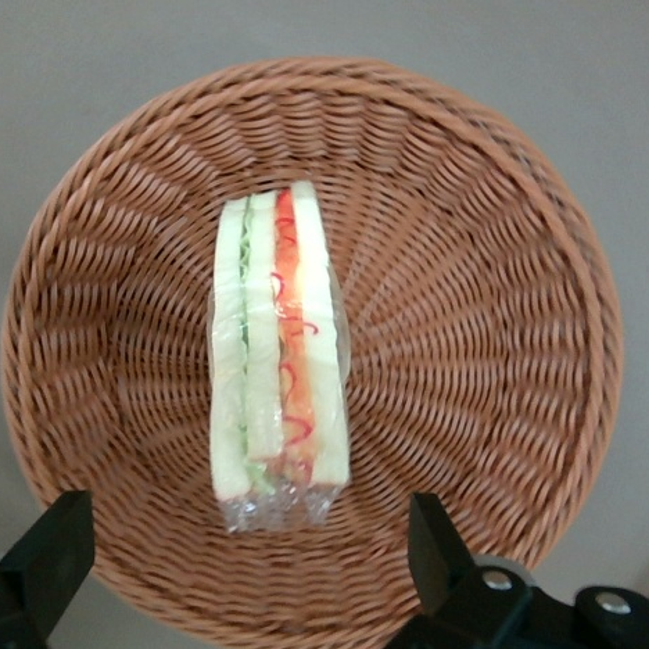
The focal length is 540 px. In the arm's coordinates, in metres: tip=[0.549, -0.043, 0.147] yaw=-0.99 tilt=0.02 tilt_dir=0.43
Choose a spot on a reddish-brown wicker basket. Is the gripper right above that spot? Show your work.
Reddish-brown wicker basket: at (499, 237)
Spot straight below the gripper: (258, 479)
Gap right in the picture ~ 0.116 m
Gap up in the picture ~ 0.080 m
Picture right, in the arm's axes = (cos(yaw), sin(yaw)) = (cos(-0.99), sin(-0.99)) = (0.549, -0.836)
Picture up, in the arm's axes = (-sin(yaw), cos(yaw)) = (0.836, 0.549)
Move = gap right * picture right + gap up * picture up = 0.116 * (0.549, -0.836) + 0.080 * (0.836, 0.549) = (0.131, -0.053) m
Goal = tip + move = (0.549, -0.043) + (0.131, -0.053) = (0.680, -0.096) m
Distance to move = sqrt(0.131**2 + (-0.053)**2) = 0.141 m
Lined up (within 0.02 m)? 0.141 >= 0.02, so no
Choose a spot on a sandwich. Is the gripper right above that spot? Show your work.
Sandwich: at (273, 352)
Spot straight below the gripper: (258, 479)
Gap right in the picture ~ 0.004 m
Gap up in the picture ~ 0.037 m
Picture right, in the arm's axes = (cos(yaw), sin(yaw)) = (cos(-0.99), sin(-0.99)) = (0.549, -0.836)
Picture up, in the arm's axes = (-sin(yaw), cos(yaw)) = (0.836, 0.549)
Move = gap right * picture right + gap up * picture up = 0.004 * (0.549, -0.836) + 0.037 * (0.836, 0.549) = (0.033, 0.017) m
Goal = tip + move = (0.549, -0.043) + (0.033, 0.017) = (0.582, -0.026) m
Distance to move = sqrt(0.033**2 + 0.017**2) = 0.037 m
Lined up (within 0.02 m)? 0.037 >= 0.02, so no
